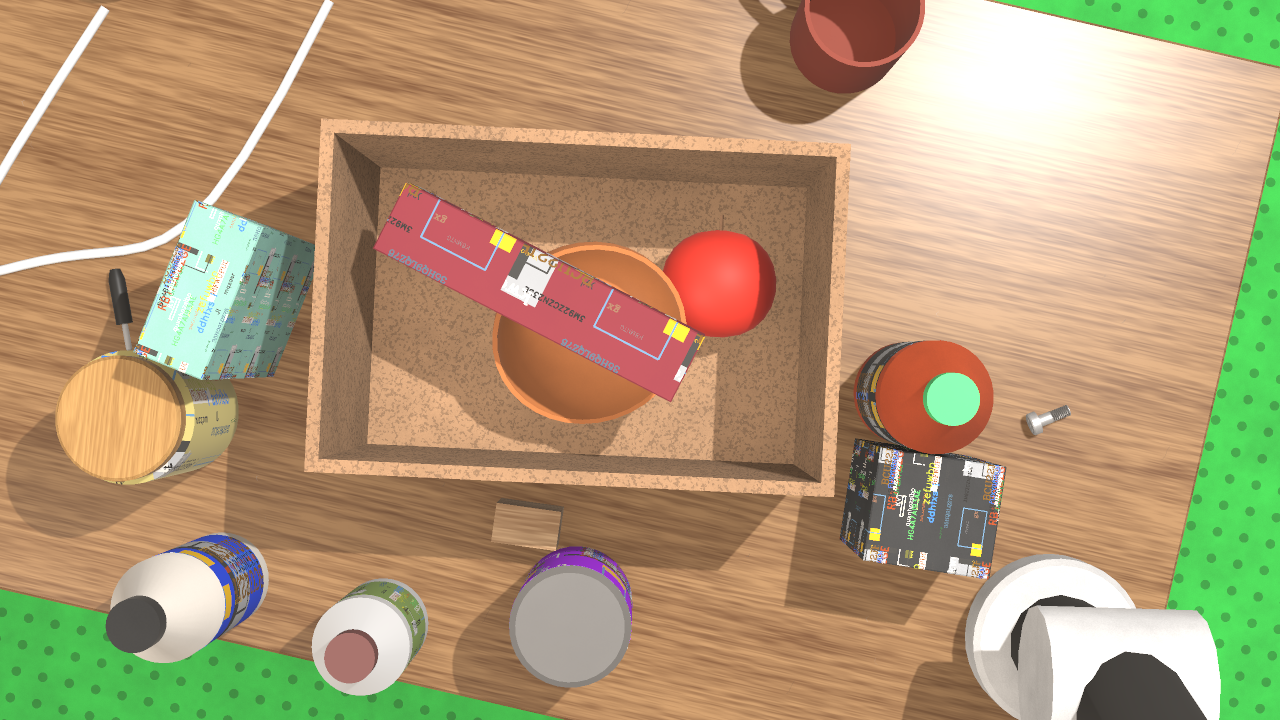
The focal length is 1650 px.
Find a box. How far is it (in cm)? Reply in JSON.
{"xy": [922, 509], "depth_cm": 98.3}
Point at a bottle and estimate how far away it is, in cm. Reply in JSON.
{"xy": [924, 395], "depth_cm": 93.8}
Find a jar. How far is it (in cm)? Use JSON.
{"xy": [143, 419], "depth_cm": 96.7}
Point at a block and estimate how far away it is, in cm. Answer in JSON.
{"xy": [527, 524], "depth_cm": 106.2}
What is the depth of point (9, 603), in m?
1.921
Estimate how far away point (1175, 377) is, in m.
1.101
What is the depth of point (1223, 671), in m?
1.921
